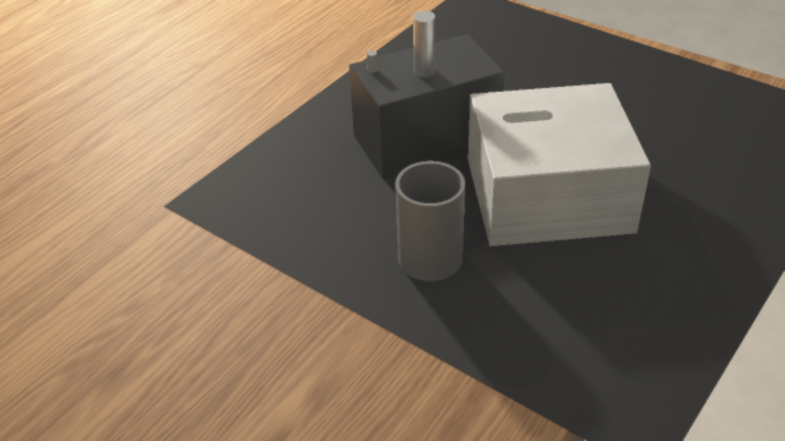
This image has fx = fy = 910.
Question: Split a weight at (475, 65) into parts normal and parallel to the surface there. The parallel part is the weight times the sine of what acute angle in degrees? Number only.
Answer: 0

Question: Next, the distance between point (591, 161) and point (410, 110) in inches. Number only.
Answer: 4

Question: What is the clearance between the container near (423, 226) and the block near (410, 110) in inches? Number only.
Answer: 2

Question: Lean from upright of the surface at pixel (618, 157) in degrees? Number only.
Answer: 90

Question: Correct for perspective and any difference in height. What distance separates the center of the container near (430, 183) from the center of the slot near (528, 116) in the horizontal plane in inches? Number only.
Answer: 3

